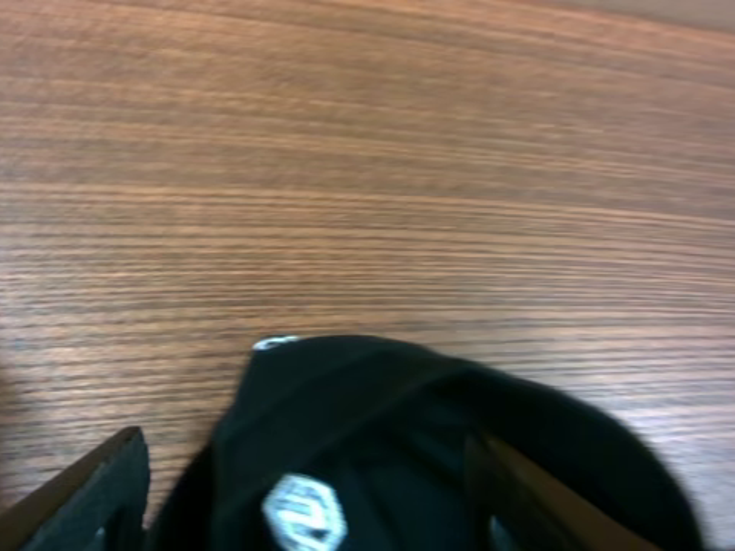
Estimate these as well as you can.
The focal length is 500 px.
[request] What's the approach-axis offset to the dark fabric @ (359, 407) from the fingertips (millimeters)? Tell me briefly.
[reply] Along the tool axis, the dark fabric @ (359, 407) sits beyond the tool tip by 31 mm.
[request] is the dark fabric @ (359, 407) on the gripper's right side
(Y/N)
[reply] Y
